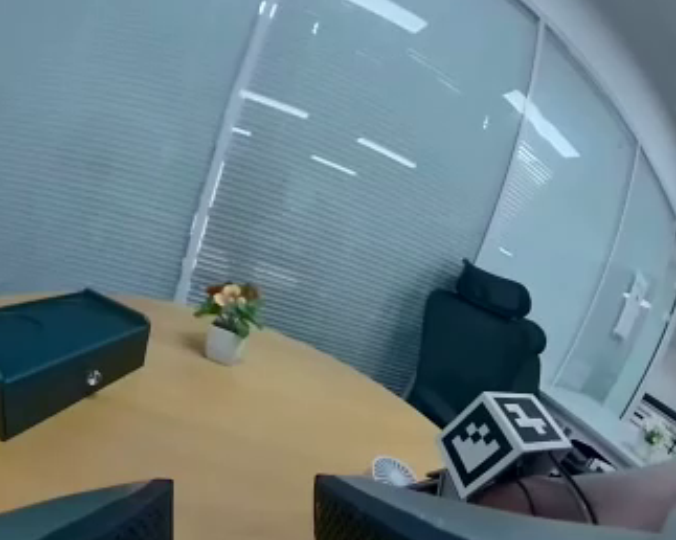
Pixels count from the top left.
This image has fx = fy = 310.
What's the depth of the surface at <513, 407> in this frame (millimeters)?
It's about 255 mm away.
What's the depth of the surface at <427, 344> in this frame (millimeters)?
It's about 1173 mm away.
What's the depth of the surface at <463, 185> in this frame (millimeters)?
It's about 1291 mm away.
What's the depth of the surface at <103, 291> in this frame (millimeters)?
It's about 861 mm away.
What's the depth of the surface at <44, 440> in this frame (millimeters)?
It's about 191 mm away.
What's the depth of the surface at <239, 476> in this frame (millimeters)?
It's about 287 mm away.
